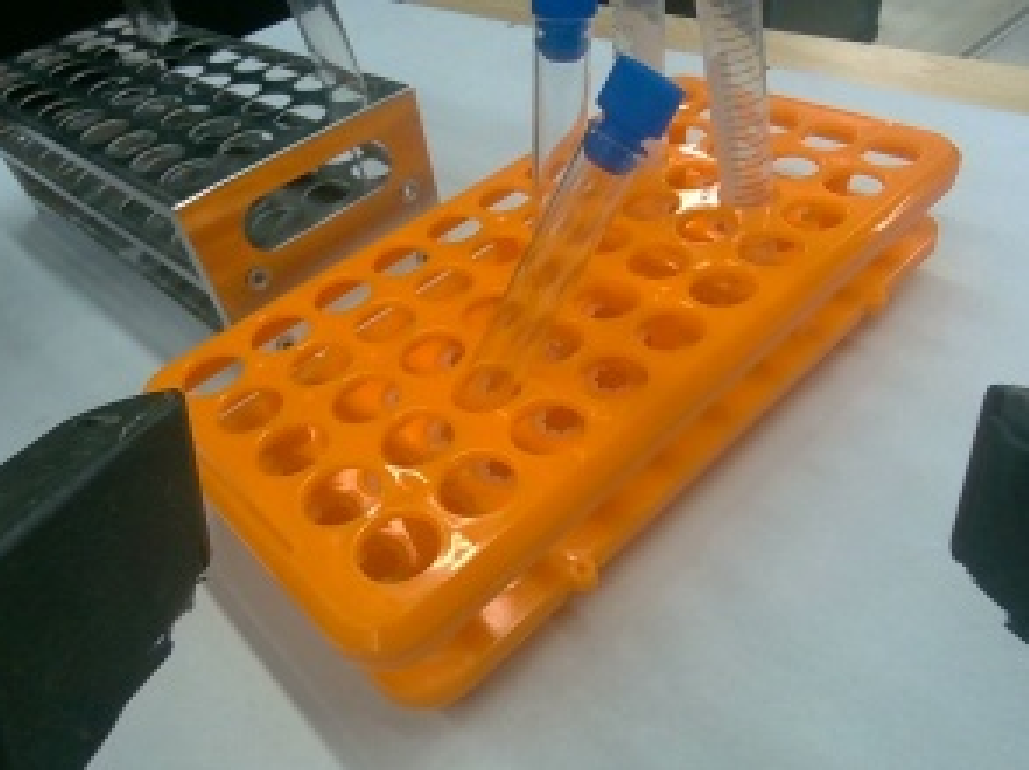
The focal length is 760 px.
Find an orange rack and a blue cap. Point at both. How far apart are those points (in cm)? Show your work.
Orange rack: at (428, 516), depth ≈ 16.7 cm
Blue cap: at (642, 96), depth ≈ 15.3 cm
Offset across the image ≈ 9.7 cm
Depth offset = 16.7 − 15.3 = 1.4 cm
Distance = √(offset across the image² + depth offset²) = √(9.7² + 1.4²) = 9.8 cm
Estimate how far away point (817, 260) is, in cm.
21.1
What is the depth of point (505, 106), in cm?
43.3
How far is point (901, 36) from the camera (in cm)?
208.1
